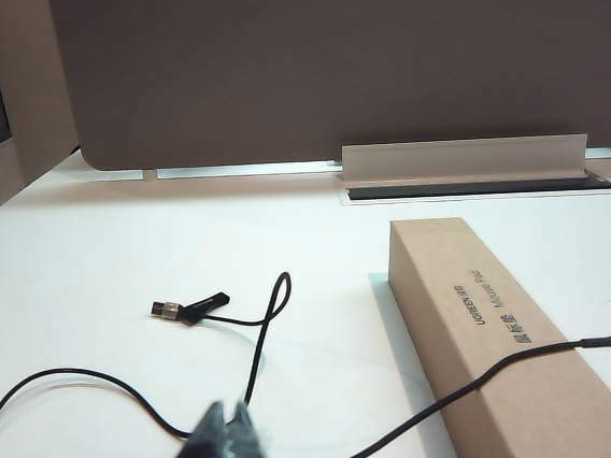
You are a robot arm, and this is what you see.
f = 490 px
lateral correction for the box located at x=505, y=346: right
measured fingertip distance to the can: can't see any can
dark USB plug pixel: x=187, y=309
